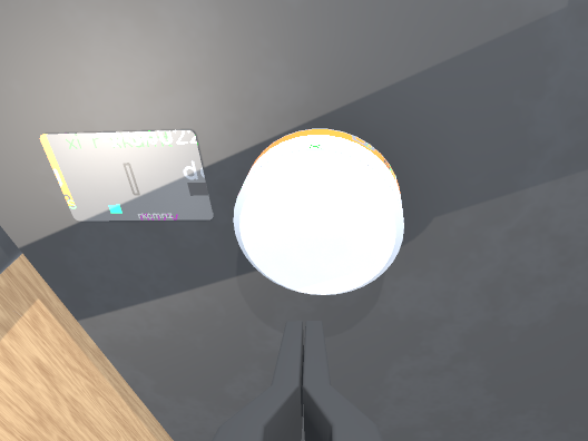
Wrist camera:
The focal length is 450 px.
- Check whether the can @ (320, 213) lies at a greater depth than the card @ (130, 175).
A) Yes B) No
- B)
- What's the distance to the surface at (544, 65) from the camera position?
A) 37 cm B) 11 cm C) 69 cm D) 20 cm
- D)
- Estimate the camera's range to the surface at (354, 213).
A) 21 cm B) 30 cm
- A)
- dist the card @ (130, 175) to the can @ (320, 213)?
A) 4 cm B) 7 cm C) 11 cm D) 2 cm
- C)
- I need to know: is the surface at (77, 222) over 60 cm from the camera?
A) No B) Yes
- A)
